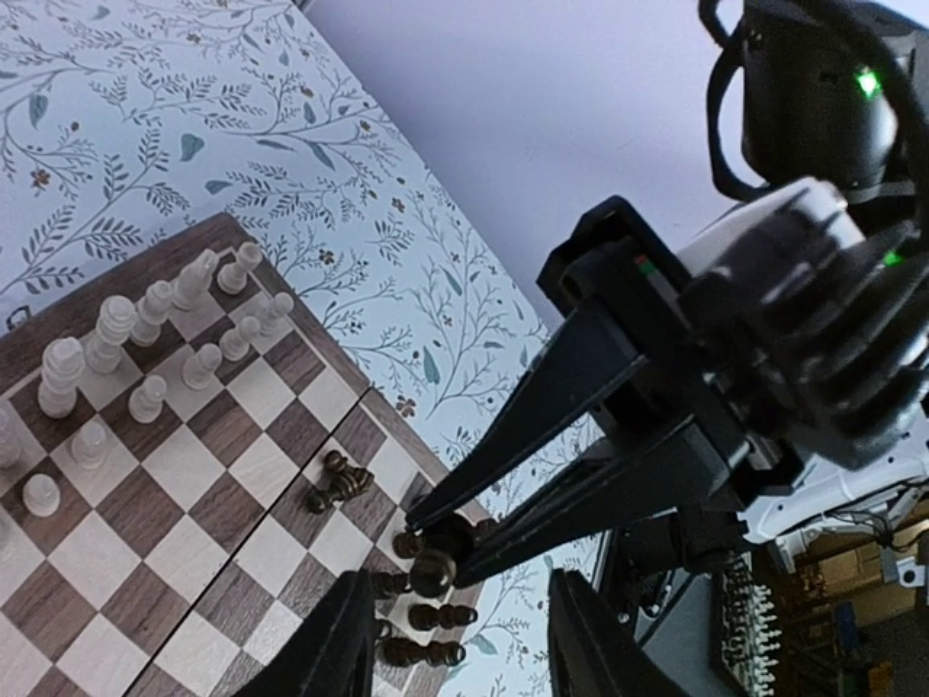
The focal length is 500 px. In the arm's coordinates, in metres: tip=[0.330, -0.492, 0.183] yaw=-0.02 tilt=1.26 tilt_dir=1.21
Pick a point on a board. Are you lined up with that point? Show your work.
Board: pixel (182, 559)
Where the gripper would land if it went straight down: (216, 612)
Offset right in the image ~ -0.019 m
Offset up in the image ~ 0.020 m
Image right, in the arm's axes = (cos(yaw), sin(yaw)) = (cos(-0.02), sin(-0.02)) = (1.000, -0.020)
Image up, in the arm's axes = (-sin(yaw), cos(yaw)) = (0.020, 1.000)
Move = offset right * image right + offset up * image up = -0.019 * (1.000, -0.020) + 0.020 * (0.020, 1.000) = (-0.019, 0.020) m
Goal = tip + move = (0.330, -0.492) + (-0.019, 0.020) = (0.311, -0.472) m
Length of the move = sqrt((-0.019)**2 + 0.020**2) = 0.028 m
Lined up (within 0.02 m)? 0.028 >= 0.02, so no
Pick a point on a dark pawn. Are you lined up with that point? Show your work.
Dark pawn: pixel (427, 617)
Where the gripper would land if it went straight down: (216, 612)
Offset right in the image ~ 0.114 m
Offset up in the image ~ 0.015 m
Image right, in the arm's axes = (cos(yaw), sin(yaw)) = (cos(-0.02), sin(-0.02)) = (1.000, -0.020)
Image up, in the arm's axes = (-sin(yaw), cos(yaw)) = (0.020, 1.000)
Move = offset right * image right + offset up * image up = 0.114 * (1.000, -0.020) + 0.015 * (0.020, 1.000) = (0.114, 0.013) m
Goal = tip + move = (0.330, -0.492) + (0.114, 0.013) = (0.444, -0.479) m
Length of the move = sqrt(0.114**2 + 0.013**2) = 0.115 m
Lined up (within 0.02 m)? 0.115 >= 0.02, so no
